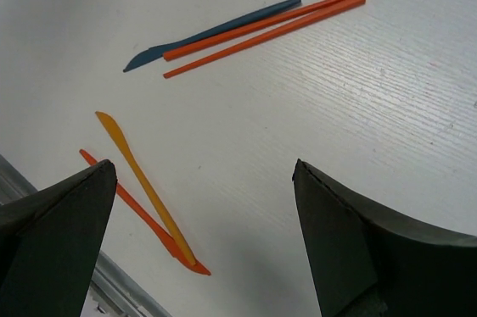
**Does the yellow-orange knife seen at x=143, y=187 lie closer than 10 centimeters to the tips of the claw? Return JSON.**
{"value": false}

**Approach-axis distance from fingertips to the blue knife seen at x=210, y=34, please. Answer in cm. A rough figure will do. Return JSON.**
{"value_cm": 19}

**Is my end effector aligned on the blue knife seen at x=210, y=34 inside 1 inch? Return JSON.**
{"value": false}

